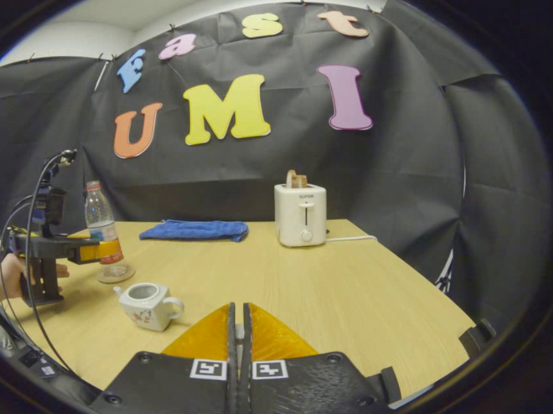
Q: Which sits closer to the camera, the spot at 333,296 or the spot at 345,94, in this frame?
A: The spot at 333,296.
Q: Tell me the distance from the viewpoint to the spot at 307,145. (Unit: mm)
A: Maybe 681 mm.
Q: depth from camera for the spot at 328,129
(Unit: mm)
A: About 647 mm.
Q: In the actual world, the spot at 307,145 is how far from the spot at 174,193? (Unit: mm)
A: Straight line: 573 mm.
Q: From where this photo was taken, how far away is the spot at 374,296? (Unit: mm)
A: About 290 mm from the camera.
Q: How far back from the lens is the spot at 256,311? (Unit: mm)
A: Somewhere near 127 mm.
